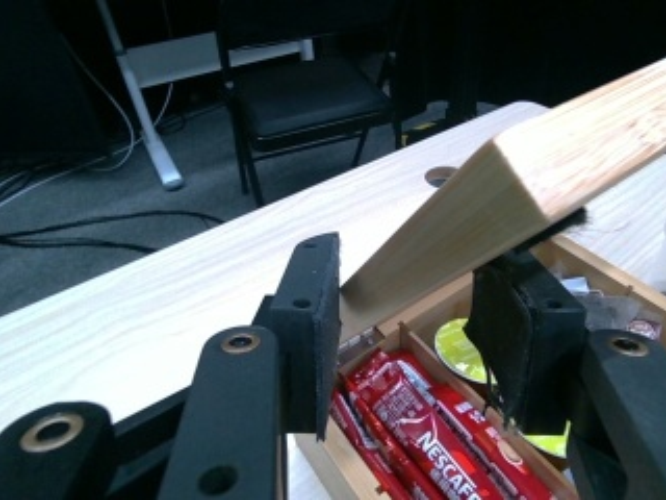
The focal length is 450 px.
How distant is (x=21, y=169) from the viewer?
191.9cm

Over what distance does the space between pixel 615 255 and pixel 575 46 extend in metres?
1.089

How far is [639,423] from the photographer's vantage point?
50mm

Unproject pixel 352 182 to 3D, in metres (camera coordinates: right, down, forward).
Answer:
(0.024, -0.080, 0.535)

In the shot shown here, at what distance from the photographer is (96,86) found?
1859 millimetres

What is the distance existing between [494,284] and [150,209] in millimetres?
1708

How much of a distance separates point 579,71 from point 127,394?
138.8cm

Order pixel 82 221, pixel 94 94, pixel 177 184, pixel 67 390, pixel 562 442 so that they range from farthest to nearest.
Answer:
pixel 94 94 → pixel 177 184 → pixel 82 221 → pixel 67 390 → pixel 562 442

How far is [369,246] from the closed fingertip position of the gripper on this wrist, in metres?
0.335

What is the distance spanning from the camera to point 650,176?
0.492 meters

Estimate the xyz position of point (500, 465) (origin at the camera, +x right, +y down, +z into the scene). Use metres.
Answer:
(0.079, 0.102, 0.207)

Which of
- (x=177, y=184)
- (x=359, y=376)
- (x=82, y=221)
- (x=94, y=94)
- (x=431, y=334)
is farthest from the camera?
(x=94, y=94)

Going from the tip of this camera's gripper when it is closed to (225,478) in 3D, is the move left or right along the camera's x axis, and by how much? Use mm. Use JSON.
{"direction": "left", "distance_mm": 31}

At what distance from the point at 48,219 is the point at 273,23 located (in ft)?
3.698

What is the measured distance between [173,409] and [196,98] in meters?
2.455

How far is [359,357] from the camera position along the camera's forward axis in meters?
0.264

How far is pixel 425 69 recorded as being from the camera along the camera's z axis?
1.561 meters

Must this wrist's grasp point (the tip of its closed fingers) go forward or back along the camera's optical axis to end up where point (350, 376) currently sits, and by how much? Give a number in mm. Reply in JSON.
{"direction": "forward", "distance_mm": 150}

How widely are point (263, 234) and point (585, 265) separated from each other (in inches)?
11.97

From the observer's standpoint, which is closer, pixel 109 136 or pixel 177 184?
pixel 177 184

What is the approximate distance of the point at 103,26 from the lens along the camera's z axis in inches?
69.45

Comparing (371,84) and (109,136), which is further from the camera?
(109,136)

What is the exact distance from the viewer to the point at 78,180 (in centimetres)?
183.9

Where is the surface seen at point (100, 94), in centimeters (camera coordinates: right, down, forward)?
(-92.9, -62.5, 189.4)

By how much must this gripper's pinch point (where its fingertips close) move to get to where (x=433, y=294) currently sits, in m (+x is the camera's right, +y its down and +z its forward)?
(0.046, 0.021, 0.176)

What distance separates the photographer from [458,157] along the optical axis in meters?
0.561

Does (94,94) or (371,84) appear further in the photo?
(94,94)
